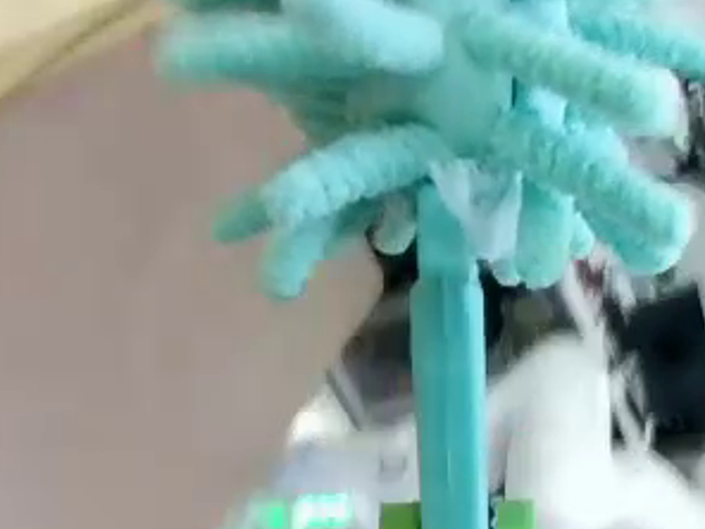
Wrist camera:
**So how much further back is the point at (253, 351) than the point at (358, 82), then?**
Approximately 73.8 cm.

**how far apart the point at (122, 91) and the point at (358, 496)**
Around 52.0 cm.

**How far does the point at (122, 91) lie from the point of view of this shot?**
Roughly 79.3 cm.

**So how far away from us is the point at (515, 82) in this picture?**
It's 11.3 cm away.

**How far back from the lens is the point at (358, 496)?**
I'd say 97.7 cm.

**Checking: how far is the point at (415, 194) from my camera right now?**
Depth: 11.9 cm.

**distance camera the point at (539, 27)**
The camera is 11.0 cm from the point at (539, 27).

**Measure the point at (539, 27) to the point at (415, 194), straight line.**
Roughly 2.8 cm.

